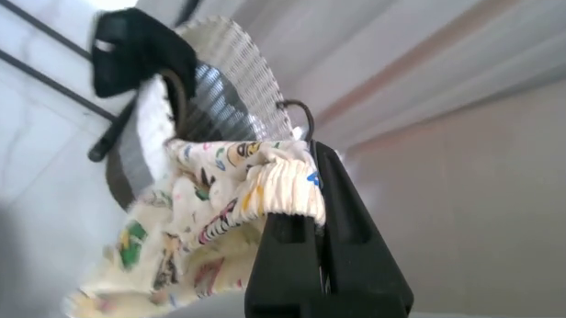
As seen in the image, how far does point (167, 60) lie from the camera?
1.663 feet

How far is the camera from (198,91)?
89.6 cm

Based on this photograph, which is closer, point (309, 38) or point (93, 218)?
point (93, 218)

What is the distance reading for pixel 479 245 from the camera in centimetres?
86.9

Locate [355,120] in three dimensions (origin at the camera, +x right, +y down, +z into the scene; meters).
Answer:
(0.294, -0.156, 1.219)

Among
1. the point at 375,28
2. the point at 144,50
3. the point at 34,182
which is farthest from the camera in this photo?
the point at 375,28

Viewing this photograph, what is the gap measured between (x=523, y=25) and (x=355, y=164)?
0.775m

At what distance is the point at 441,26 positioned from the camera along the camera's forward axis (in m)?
0.847

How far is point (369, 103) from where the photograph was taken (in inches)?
44.55

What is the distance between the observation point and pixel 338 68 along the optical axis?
1019 mm

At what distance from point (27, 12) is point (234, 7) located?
586mm

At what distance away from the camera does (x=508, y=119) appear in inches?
39.51

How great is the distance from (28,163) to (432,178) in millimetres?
1238

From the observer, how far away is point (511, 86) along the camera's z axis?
3.324ft

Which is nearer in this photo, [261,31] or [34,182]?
[34,182]

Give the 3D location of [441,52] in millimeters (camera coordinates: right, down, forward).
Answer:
(491, -330, 915)

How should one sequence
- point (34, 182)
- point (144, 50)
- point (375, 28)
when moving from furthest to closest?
point (375, 28) → point (34, 182) → point (144, 50)

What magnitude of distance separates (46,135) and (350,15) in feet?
2.970

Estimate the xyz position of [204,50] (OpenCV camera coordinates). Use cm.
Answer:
(-20.4, -28.3, 77.0)

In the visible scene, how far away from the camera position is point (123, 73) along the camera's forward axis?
519 millimetres

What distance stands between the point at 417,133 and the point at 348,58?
48.2 centimetres

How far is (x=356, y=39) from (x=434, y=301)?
0.828 meters

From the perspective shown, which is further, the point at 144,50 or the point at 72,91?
the point at 72,91
